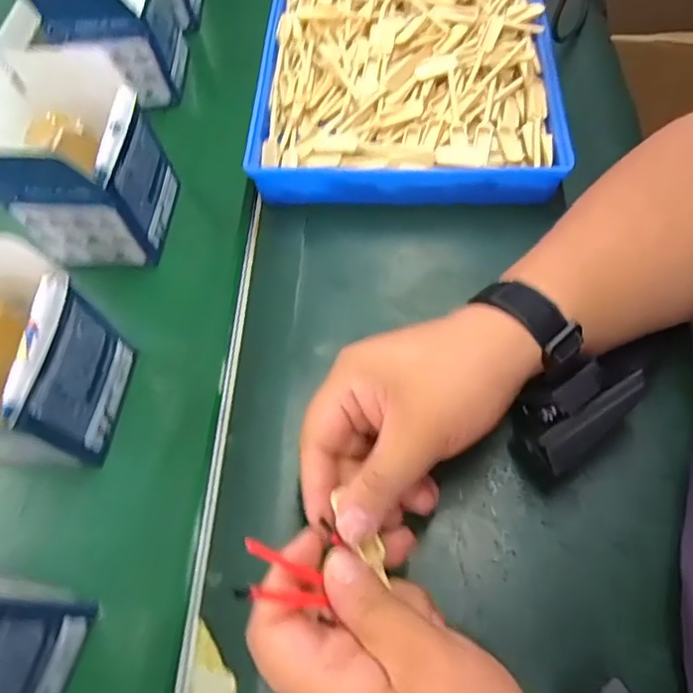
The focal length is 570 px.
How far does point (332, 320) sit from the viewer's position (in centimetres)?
38.1

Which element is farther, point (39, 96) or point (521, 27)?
point (521, 27)

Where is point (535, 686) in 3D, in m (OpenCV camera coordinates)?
(0.094, 0.164, 0.303)

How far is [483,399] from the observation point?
10.93 inches

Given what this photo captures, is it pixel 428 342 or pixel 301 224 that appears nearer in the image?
pixel 428 342

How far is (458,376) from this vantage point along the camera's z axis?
0.908 ft

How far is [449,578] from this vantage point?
32.2cm

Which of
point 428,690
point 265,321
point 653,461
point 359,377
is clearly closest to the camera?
point 428,690

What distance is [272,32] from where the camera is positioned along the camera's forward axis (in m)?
0.456

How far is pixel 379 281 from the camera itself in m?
0.388

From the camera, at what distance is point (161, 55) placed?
44.5 cm

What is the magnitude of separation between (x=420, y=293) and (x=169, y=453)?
229 mm

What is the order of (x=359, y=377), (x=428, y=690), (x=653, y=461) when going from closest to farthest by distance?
(x=428, y=690), (x=359, y=377), (x=653, y=461)

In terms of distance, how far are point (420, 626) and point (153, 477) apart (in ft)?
0.842

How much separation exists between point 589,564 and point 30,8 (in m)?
0.511

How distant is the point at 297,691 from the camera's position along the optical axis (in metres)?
0.241

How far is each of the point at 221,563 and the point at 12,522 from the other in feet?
0.463

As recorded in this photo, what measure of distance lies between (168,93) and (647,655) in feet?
1.648

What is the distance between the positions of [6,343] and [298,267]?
0.182 m

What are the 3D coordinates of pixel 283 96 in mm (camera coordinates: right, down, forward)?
(-51, -204, 436)

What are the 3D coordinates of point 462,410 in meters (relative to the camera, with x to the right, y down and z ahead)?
(0.056, 0.029, 0.276)

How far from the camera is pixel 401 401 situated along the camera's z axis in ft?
0.907

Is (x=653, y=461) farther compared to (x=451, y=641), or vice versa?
(x=653, y=461)
